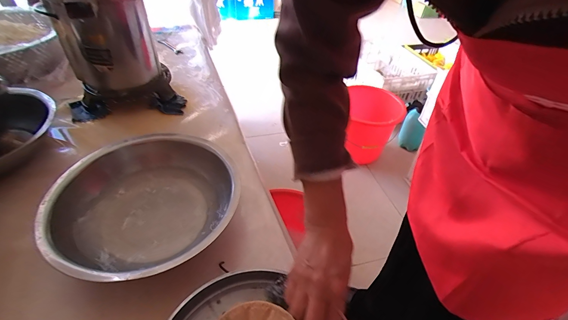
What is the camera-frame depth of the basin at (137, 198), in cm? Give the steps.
Edges: (35, 242), (239, 179)
Physical span across the view: about 39.3 cm
Span in pixels = sqrt((239 - 35)^2 + (242 - 179)^2) = 214 px
Focal length: about 300 px
Depth = focal length * physical span / span in pixels = 300 * 39.3 / 214 = 55.1 cm
